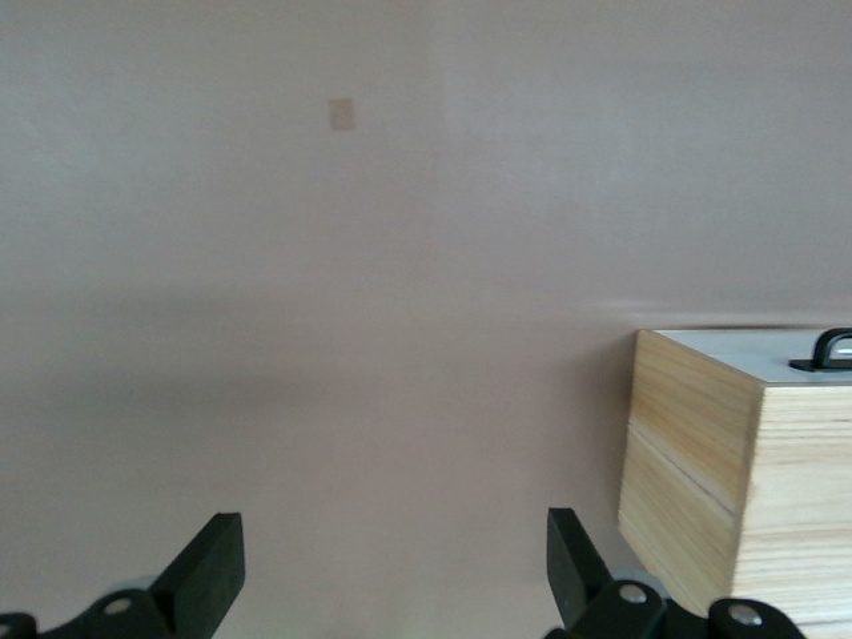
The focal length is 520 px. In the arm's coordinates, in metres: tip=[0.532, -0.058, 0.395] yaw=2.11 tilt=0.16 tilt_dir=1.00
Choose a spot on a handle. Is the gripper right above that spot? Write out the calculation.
Handle: at (820, 362)
Where the gripper would land: (393, 299)
Offset right in the picture ≈ 0.358 m
Offset up in the picture ≈ -0.039 m
Picture right, in the arm's axes = (cos(yaw), sin(yaw)) = (cos(2.11), sin(2.11)) = (-0.513, 0.858)
Picture up, in the arm's axes = (-sin(yaw), cos(yaw)) = (-0.858, -0.513)
Move = offset right × picture right + offset up × picture up = 0.358 × (-0.513, 0.858) + (-0.039) × (-0.858, -0.513) = (-0.150, 0.327) m
Target = tip + move = (0.532, -0.058) + (-0.150, 0.327) = (0.382, 0.269) m
Distance to move = √((-0.150)² + 0.327²) = 0.360 m
Lined up (within 0.02 m)? 0.360 ≥ 0.02, so no
